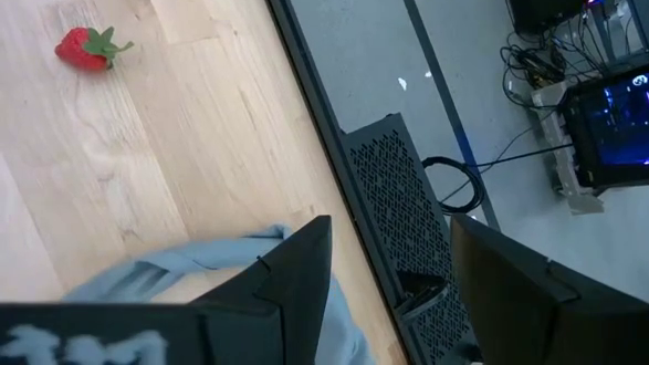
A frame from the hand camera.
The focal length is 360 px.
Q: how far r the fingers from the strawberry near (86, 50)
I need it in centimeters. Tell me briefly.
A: The straight-line distance between the gripper tips and the strawberry near (86, 50) is 30.2 centimeters.
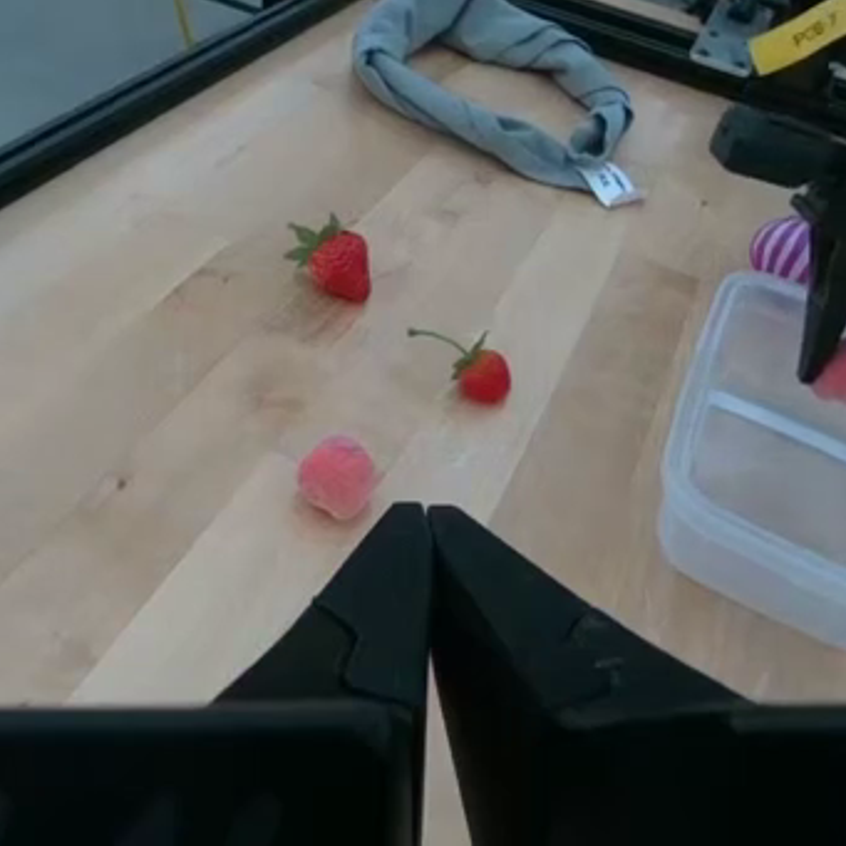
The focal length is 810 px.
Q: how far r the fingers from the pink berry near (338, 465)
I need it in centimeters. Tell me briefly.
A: The straight-line distance between the gripper tips and the pink berry near (338, 465) is 20.5 centimeters.
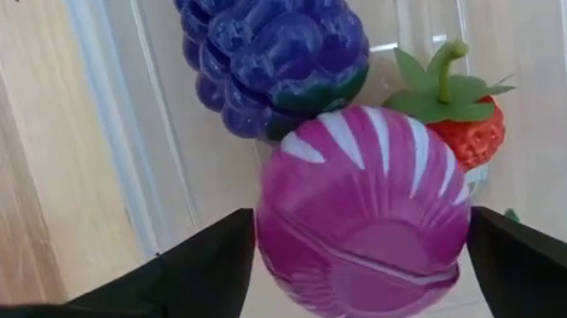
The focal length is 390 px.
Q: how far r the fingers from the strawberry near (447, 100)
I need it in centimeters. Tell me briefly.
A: The straight-line distance between the gripper tips and the strawberry near (447, 100) is 4.5 centimeters.
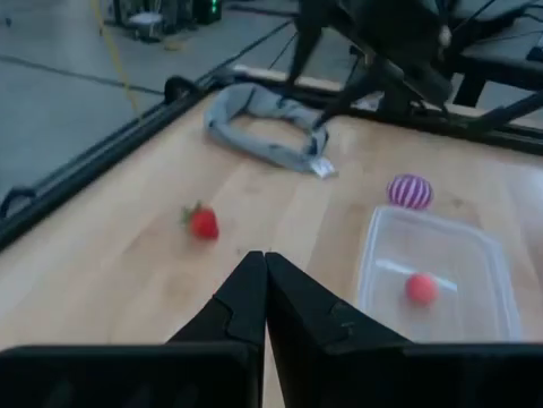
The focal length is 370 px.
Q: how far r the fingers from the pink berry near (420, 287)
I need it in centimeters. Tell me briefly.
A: The straight-line distance between the gripper tips and the pink berry near (420, 287) is 29.7 centimeters.
